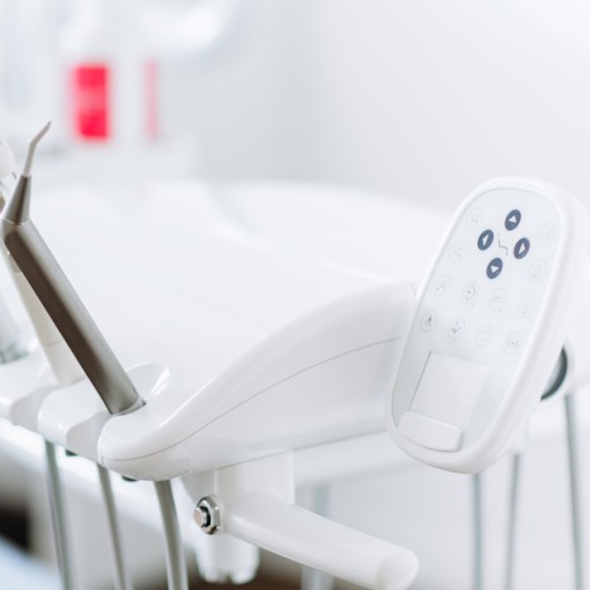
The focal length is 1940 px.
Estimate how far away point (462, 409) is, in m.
1.00
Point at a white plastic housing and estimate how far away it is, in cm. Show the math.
Pixel: (487, 324)
Edge pixels: (433, 464), (541, 182)
Apparent size = sqrt((541 - 433)**2 + (464 - 182)**2) = 302 px
True size ~ 15.6 cm
Distance = focal length * true size / apparent size = 1940 * 15.6 / 302 = 100.2 cm
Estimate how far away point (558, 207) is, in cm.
99.8
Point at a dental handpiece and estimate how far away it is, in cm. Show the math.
Pixel: (64, 296)
Edge pixels: (12, 191), (120, 414)
Apparent size = sqrt((120 - 12)**2 + (414 - 191)**2) = 248 px
True size ~ 13.4 cm
Distance = focal length * true size / apparent size = 1940 * 13.4 / 248 = 104.8 cm
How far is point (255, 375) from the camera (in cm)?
104.1
